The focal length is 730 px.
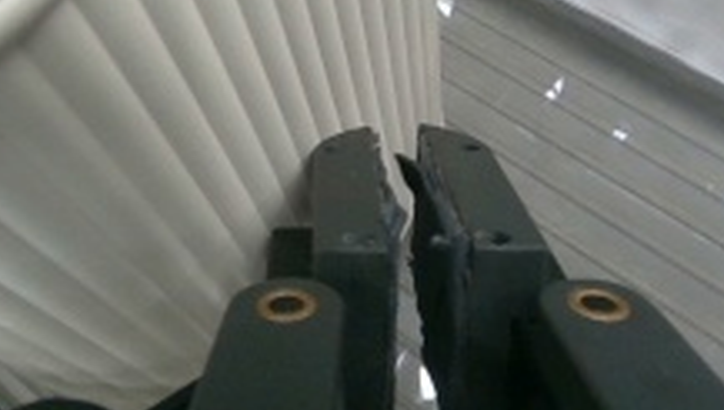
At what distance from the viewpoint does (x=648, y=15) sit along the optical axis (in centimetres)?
18.0

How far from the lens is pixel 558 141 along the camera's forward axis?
0.177m

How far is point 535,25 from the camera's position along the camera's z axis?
7.44 inches

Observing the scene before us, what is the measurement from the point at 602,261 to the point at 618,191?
1.8 centimetres

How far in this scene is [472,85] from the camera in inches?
7.20

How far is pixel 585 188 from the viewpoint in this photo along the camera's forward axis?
0.172m

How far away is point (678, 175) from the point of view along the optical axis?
0.173m

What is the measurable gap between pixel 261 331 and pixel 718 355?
12.4 centimetres

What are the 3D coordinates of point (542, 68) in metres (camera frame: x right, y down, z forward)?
(0.046, -0.035, 0.184)

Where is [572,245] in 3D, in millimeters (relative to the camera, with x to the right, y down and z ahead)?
(47, 9, 167)

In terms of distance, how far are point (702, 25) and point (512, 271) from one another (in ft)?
0.409

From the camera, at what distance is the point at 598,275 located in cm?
16.3

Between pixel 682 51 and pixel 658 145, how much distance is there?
1.03 inches

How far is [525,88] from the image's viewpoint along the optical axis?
7.17 inches

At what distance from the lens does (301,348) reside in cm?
6.6

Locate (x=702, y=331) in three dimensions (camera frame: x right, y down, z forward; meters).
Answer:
(0.072, 0.027, 0.159)
